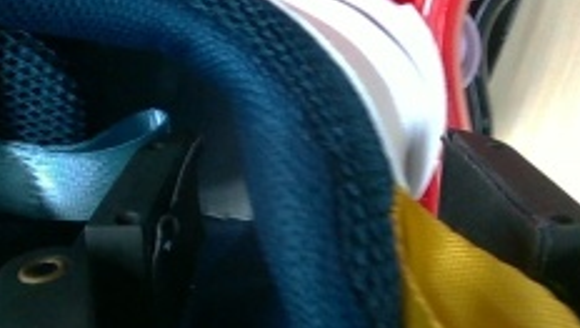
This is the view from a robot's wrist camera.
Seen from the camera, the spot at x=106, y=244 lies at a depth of 3 inches.
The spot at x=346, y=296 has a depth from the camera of 3 inches.
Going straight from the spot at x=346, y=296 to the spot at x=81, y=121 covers 2 inches.
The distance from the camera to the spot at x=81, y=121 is 4 inches.
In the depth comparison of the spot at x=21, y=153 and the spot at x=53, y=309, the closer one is the spot at x=53, y=309.
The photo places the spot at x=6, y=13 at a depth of 3 inches.
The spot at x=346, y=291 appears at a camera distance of 3 inches.
